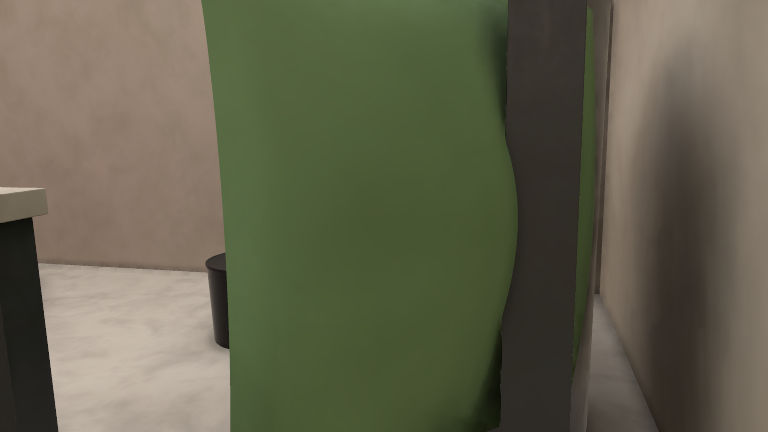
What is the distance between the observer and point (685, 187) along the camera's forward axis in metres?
1.066

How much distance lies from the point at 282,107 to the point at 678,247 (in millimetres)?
861

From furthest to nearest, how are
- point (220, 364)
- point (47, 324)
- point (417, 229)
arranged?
point (47, 324) > point (220, 364) > point (417, 229)

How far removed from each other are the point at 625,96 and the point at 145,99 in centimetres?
206.6

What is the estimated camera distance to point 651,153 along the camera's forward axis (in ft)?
4.462

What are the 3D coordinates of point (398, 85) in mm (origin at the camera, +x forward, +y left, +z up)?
(698, -18, 166)

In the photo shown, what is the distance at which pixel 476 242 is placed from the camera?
74.4 centimetres

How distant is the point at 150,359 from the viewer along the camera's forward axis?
165.6 cm

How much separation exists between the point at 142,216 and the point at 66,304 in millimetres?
608

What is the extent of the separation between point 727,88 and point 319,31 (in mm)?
641

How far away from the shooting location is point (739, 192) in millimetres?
798

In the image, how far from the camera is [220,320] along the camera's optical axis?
1718 mm

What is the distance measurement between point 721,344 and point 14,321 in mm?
1063

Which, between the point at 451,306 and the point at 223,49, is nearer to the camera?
the point at 223,49

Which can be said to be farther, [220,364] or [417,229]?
[220,364]

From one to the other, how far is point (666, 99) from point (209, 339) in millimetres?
1493

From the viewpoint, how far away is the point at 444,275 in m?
0.735

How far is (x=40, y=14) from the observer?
264.0cm

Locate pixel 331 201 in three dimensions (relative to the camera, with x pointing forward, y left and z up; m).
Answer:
(0.675, 0.065, 0.018)

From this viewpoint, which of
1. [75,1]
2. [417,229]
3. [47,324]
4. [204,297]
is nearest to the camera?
[417,229]

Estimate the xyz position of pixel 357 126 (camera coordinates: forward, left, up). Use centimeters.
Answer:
(67.8, 3.3, 11.1)

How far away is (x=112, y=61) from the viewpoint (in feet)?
8.479

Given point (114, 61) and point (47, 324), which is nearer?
point (47, 324)
